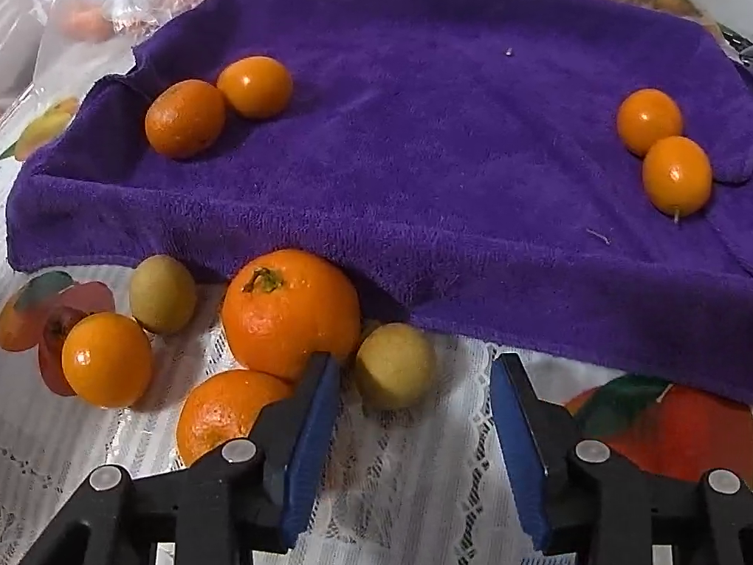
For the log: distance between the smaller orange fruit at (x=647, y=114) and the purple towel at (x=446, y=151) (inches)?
3.6 in
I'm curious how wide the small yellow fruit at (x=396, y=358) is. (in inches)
0.9 in
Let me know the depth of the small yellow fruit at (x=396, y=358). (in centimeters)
12.2 cm
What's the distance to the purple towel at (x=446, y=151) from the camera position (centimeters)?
19.3 cm
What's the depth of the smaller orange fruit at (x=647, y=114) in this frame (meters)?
0.174 m
